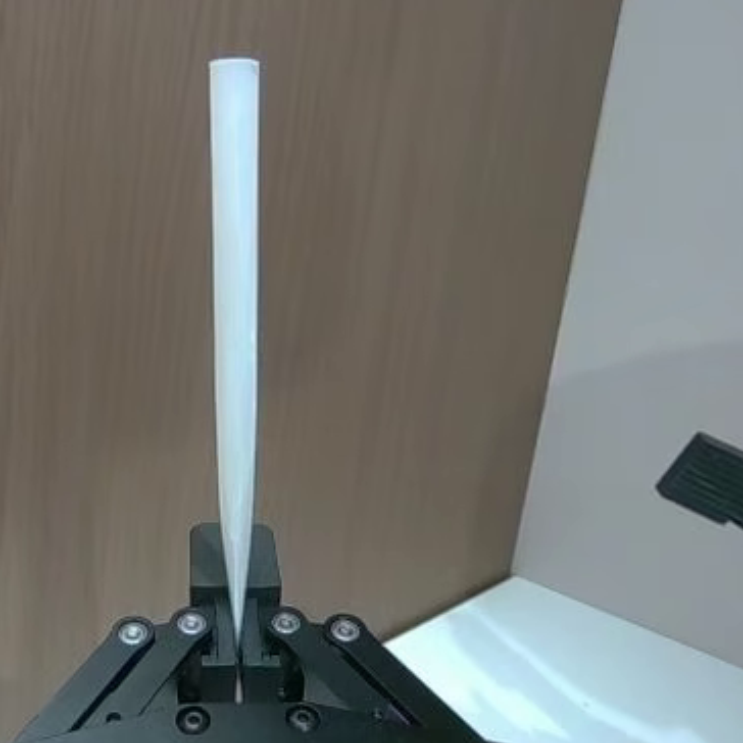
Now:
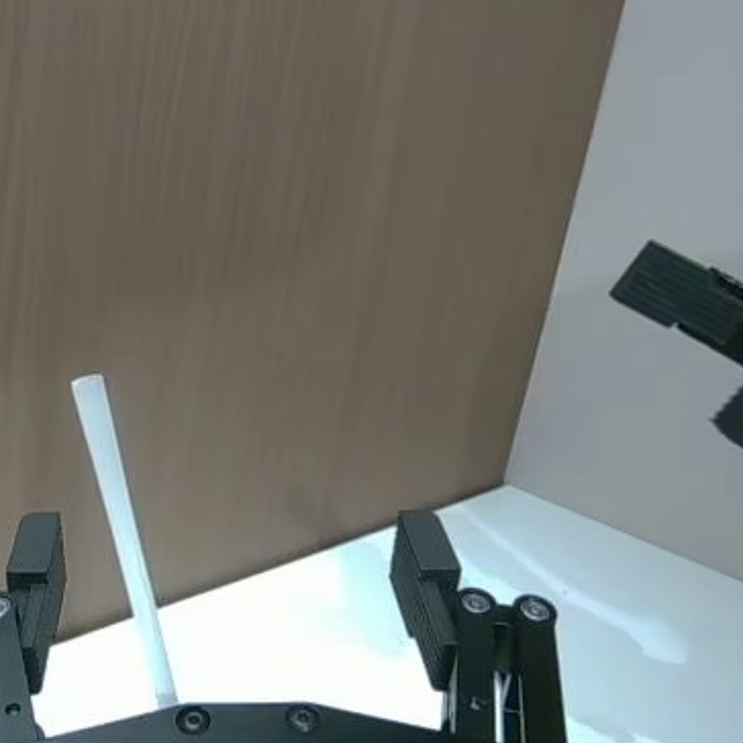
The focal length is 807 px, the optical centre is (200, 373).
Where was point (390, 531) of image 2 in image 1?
[403, 642]
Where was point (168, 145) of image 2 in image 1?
[163, 282]
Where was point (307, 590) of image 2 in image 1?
hidden
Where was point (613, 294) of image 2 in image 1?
[660, 488]
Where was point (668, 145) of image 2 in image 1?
[660, 235]
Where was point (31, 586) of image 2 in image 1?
on the gripper
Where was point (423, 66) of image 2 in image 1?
[416, 176]
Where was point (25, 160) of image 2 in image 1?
[14, 312]
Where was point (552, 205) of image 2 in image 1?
[547, 296]
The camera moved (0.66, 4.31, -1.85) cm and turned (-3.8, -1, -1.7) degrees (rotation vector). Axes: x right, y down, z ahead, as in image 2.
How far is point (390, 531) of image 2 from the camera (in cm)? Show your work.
Same point in image 1: (403, 642)
Lens distortion: small
Without the rotation = (403, 642) rotated by (3.8, 1, 1.7) degrees = (407, 591)
Parallax in y = 591 - 531 = 60 px
Pixels from centre = 591 - 373 = 218 px
Depth = (focal length * move down - pixels from centre * move ahead) / parallax = (807 * 4.31 - 218 * (-1.85)) / 60 = (3478.17 - (-403.3)) / 60 = 3881.47 / 60 = 64.7 cm
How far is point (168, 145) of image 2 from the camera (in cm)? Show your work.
Same point in image 1: (163, 282)
Lens distortion: small
Without the rotation = (163, 282) rotated by (3.8, 1, 1.7) degrees = (180, 227)
Parallax in y = 227 - 145 = 82 px
Pixels from centre = 227 - 373 = -146 px
Depth = (focal length * move down - pixels from centre * move ahead) / parallax = (807 * 4.31 - (-146) * (-1.85)) / 82 = (3478.17 - 270.1) / 82 = 3208.07 / 82 = 39.1 cm
